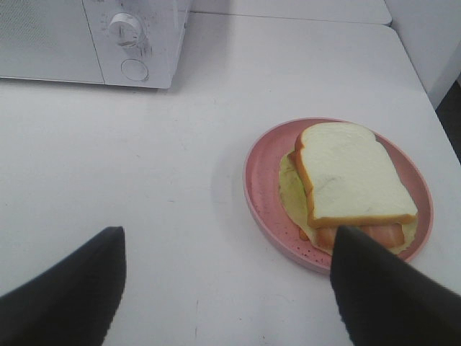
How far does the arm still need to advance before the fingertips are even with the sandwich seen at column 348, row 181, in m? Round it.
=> 0.25 m.
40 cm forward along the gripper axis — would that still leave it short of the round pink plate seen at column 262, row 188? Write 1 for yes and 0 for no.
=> 0
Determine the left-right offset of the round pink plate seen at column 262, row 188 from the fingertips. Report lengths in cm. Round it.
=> 4 cm right.
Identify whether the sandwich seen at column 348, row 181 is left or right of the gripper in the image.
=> Right.
